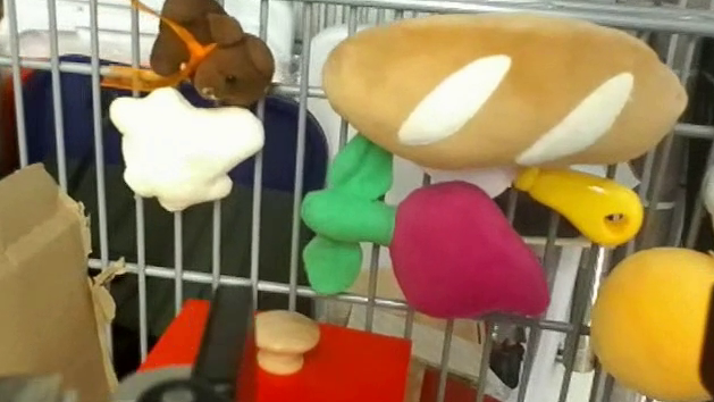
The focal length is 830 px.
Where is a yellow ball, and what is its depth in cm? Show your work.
Location: (660, 324)
Edges: (643, 395), (674, 247)
Apparent span = sqrt((674 - 643)^2 + (395 - 247)^2) = 151 px
Real span: about 6.3 cm
Depth = focal length * real span / apparent span = 830 * 6.3 / 151 = 34.6 cm
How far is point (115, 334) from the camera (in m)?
0.458
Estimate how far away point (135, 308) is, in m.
0.448
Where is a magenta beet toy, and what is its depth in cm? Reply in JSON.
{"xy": [465, 250], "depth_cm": 35.0}
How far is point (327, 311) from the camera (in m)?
0.431
